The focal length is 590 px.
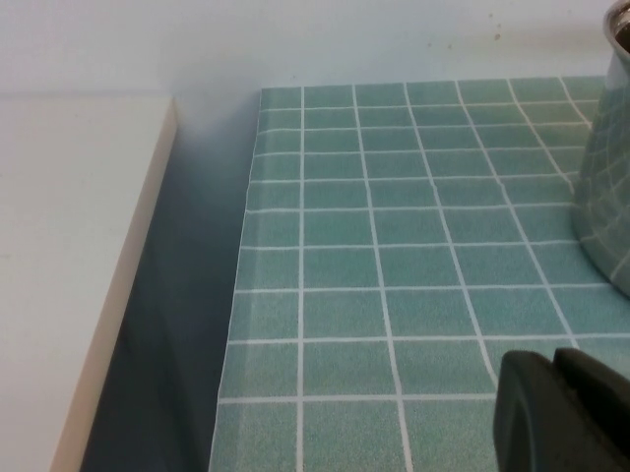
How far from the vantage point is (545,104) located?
552 millimetres

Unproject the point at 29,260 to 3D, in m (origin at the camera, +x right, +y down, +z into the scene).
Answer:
(-0.195, 0.011, 0.413)

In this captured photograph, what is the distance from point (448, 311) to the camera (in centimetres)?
35.8

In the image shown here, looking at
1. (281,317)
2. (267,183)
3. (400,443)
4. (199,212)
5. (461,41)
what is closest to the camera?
(400,443)

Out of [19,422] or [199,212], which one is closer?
[19,422]

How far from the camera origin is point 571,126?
0.52m

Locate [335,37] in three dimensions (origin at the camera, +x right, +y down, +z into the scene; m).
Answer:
(0.022, -0.193, 0.559)

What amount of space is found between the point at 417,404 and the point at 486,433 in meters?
0.04

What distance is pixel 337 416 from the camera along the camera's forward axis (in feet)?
1.00

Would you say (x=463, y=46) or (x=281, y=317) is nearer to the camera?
(x=281, y=317)

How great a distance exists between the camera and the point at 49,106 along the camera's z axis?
1.941 ft

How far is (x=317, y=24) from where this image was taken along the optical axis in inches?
21.68

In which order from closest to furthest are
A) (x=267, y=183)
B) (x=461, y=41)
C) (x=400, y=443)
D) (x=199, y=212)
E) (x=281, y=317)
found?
(x=400, y=443)
(x=281, y=317)
(x=267, y=183)
(x=461, y=41)
(x=199, y=212)

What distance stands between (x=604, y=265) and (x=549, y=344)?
6.9 cm

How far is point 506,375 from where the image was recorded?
0.11 meters

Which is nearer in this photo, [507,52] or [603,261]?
[603,261]

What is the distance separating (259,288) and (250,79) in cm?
28.3

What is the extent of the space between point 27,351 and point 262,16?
1.166 ft

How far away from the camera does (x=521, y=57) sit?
574 mm

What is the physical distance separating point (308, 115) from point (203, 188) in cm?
17.3

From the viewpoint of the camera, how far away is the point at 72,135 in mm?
549

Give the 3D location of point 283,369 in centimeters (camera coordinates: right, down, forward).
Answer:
(-1.5, 6.9, 32.7)
